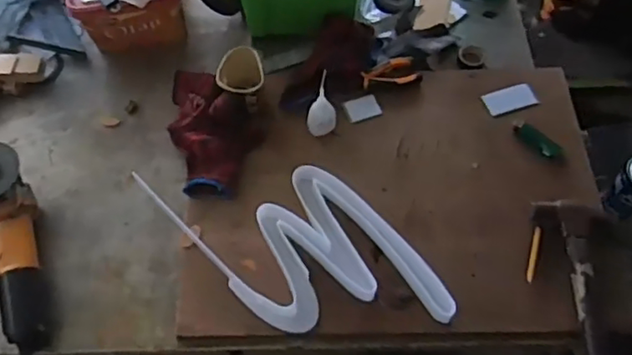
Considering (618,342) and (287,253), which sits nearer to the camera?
(287,253)

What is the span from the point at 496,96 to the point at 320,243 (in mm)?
373

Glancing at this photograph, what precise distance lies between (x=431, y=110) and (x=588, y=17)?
3.322 ft

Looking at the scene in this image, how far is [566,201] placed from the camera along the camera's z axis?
846 mm

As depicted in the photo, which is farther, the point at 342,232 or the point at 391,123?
the point at 391,123

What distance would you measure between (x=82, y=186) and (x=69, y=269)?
0.13 meters

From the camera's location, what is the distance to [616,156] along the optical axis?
1.04m

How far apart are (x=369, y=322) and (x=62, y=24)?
741 mm

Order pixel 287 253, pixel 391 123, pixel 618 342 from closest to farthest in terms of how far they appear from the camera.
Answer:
1. pixel 287 253
2. pixel 391 123
3. pixel 618 342

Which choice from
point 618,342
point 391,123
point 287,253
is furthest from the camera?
point 618,342

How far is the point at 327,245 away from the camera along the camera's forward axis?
2.699 ft

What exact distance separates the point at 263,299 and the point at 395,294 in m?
0.17

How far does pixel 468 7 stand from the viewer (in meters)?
1.05

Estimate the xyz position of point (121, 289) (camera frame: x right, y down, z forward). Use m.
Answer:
(-0.274, 0.155, 0.845)

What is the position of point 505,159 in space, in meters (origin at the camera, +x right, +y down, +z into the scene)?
(0.277, -0.029, 0.897)

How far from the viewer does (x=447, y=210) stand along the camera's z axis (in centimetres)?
87.6

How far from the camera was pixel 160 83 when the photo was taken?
98.0 cm

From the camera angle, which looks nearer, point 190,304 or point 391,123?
point 190,304

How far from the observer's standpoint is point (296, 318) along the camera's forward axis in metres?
0.80

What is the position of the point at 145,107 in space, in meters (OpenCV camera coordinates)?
(-0.283, -0.116, 0.967)

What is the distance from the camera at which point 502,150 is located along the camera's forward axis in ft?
2.97

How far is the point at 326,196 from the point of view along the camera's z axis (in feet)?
2.79

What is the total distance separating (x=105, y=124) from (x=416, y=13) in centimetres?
56.4
